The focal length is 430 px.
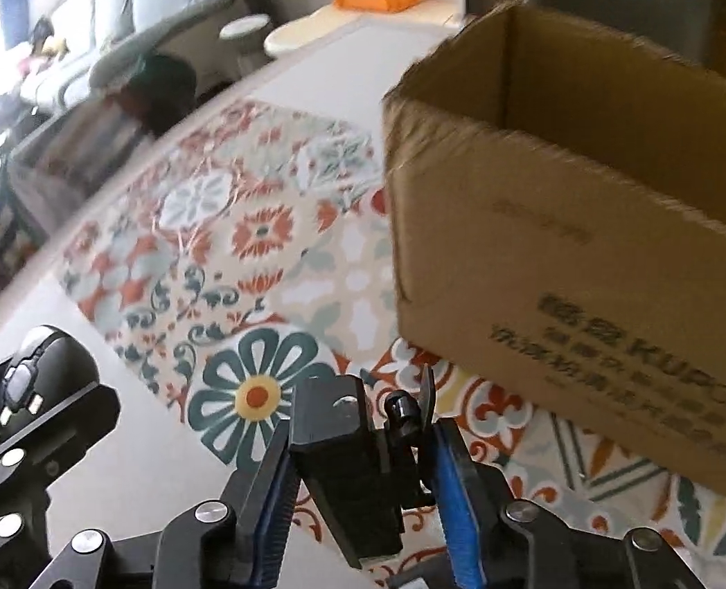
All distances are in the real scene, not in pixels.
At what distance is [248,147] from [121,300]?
19.1 cm

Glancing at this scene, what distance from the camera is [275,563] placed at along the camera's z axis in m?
0.067

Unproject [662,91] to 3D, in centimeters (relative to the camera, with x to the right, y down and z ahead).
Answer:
(15.6, -11.1, 16.5)

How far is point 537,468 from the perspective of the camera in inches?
7.63

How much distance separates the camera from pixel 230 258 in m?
0.306

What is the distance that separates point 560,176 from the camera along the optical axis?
102mm

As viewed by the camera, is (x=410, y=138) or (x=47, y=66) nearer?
(x=410, y=138)

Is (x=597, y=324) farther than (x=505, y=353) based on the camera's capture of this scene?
No

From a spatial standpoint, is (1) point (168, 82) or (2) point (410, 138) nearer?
(2) point (410, 138)

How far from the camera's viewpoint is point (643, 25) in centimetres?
53.8

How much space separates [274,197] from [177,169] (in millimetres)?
135

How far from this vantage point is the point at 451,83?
0.160 meters

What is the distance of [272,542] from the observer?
7.0 cm

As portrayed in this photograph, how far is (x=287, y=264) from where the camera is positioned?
11.59 inches

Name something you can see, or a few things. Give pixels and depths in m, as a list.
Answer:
- open brown cardboard box (636, 277): 0.108 m

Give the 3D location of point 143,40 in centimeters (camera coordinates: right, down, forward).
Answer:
(-88.8, -105.3, 134.6)

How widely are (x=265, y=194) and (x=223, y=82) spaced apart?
1.893 meters

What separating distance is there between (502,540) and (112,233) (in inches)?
15.75
